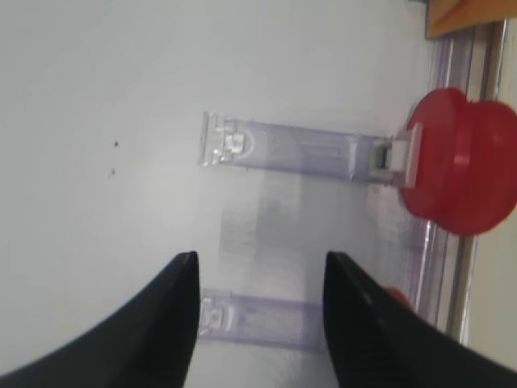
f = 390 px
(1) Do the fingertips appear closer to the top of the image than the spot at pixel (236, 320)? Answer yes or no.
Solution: Yes.
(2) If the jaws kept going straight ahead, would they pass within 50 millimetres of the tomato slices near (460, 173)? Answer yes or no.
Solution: No
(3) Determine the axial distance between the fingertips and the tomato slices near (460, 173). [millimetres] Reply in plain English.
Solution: Approx. 101 millimetres.
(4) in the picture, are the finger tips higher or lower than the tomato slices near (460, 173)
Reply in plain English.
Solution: The finger tips are lower in the picture.
